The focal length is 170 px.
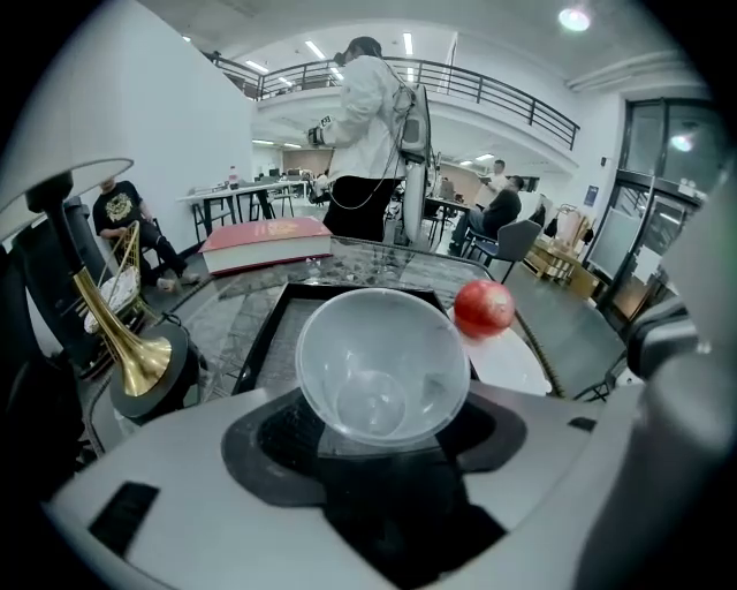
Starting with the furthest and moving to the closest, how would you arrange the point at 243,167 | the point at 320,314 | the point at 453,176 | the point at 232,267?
the point at 453,176
the point at 243,167
the point at 232,267
the point at 320,314

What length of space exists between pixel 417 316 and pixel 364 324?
3.3 cm

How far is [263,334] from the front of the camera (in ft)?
0.536

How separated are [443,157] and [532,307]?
12.610 ft

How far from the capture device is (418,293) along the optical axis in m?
0.256

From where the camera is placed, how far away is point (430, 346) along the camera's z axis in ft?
0.331

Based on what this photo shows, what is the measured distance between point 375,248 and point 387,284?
16.7cm

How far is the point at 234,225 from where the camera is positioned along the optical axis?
0.352 meters

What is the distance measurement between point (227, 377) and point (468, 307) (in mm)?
297

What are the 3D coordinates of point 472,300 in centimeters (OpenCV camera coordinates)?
(12.8, 0.7, 20.0)

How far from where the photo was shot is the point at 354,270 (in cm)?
35.9

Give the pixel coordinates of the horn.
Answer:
(124, 347)

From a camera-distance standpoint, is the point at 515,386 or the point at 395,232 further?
the point at 395,232

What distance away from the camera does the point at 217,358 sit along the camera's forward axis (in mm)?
163

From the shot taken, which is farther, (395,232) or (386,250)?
(395,232)

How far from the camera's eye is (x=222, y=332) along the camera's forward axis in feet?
0.633

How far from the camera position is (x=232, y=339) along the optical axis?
7.42 inches

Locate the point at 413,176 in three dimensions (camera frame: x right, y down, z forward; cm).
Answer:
(20.5, -56.3, 72.7)

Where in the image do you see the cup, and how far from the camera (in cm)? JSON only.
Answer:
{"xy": [380, 368], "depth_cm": 11.3}
